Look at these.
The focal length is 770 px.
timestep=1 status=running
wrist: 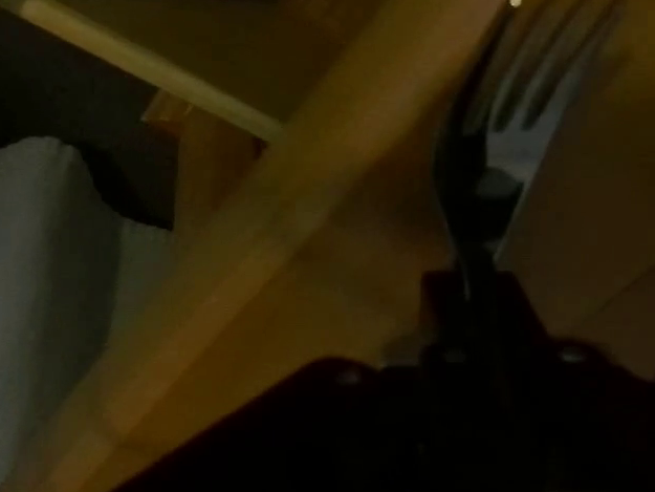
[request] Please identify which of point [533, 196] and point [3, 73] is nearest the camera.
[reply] point [533, 196]
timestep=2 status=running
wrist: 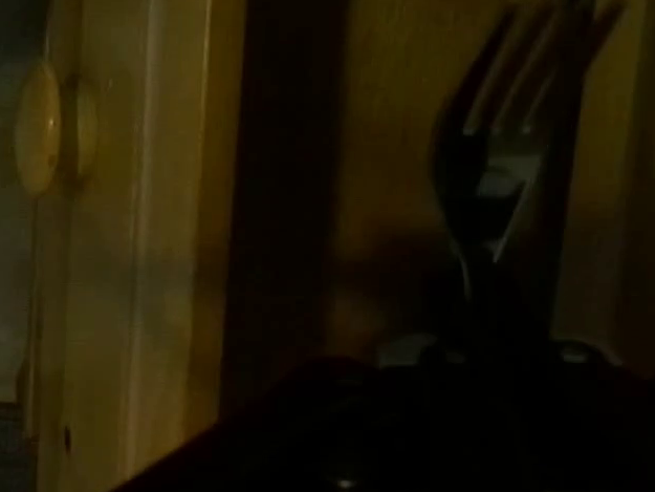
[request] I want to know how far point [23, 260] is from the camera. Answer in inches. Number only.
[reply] 36.6
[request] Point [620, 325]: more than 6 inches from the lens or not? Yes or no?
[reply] yes
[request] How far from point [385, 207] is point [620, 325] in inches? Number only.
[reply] 7.4
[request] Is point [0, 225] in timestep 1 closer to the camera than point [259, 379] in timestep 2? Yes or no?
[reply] no
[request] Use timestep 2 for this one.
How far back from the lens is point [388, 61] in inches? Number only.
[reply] 15.2
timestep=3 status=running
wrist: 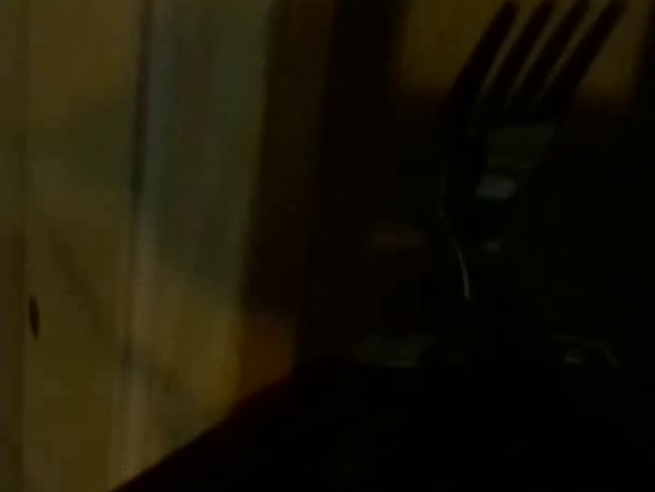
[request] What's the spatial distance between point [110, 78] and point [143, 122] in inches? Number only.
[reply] 0.6
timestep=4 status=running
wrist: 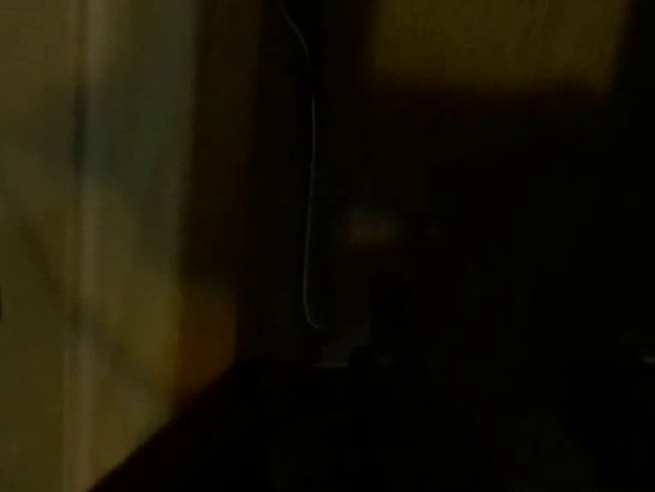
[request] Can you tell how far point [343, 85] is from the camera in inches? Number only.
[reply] 11.7
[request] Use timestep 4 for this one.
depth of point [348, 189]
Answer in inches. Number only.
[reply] 12.3
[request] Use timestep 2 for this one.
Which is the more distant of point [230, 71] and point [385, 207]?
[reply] point [385, 207]
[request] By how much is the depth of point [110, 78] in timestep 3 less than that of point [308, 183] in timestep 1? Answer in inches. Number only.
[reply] 1.3
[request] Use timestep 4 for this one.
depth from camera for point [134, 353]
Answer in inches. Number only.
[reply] 5.3
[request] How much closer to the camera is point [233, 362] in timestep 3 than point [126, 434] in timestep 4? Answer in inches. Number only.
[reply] 0.8
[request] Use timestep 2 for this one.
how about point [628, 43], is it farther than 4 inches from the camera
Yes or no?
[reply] yes
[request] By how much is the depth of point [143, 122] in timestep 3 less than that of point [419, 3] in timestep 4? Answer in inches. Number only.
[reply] 6.7
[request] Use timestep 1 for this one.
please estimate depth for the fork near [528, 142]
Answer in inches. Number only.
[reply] 5.9
